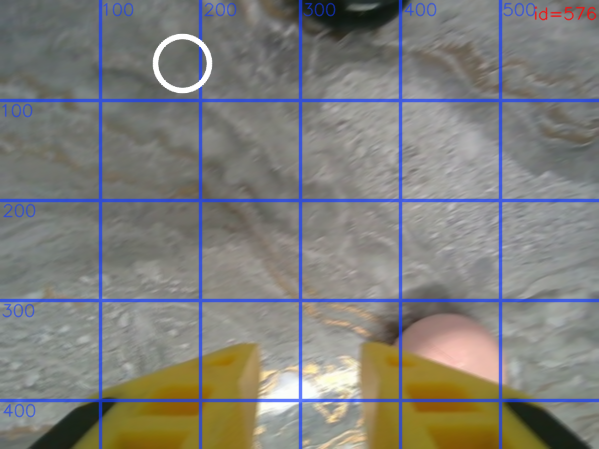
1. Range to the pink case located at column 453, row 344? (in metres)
0.14
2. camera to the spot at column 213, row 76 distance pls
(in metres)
0.13
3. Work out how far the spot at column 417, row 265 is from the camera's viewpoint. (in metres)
0.15
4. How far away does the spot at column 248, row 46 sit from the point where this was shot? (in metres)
0.13
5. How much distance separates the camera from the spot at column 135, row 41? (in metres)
0.13
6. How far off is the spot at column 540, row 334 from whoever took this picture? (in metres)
0.17
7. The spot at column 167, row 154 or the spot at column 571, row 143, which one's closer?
spot at column 167, row 154
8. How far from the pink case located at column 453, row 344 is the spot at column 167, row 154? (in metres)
0.13
